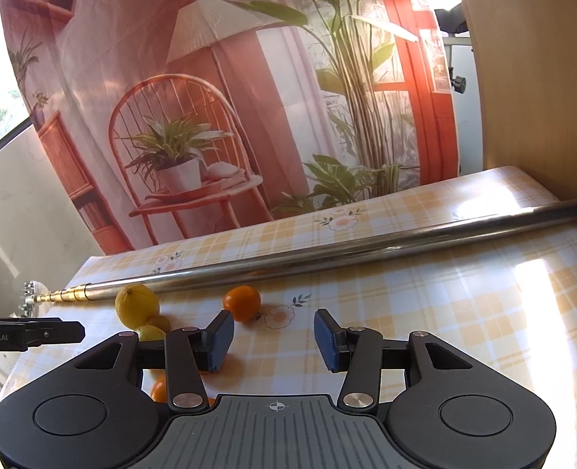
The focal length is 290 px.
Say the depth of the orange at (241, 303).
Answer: Roughly 27.7 centimeters
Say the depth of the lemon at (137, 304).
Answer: Roughly 28.9 centimeters
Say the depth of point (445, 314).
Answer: Roughly 22.0 centimeters
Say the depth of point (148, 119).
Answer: Roughly 65.6 centimeters
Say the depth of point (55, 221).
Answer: Roughly 100.9 centimeters
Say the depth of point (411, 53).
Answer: Roughly 48.7 centimeters
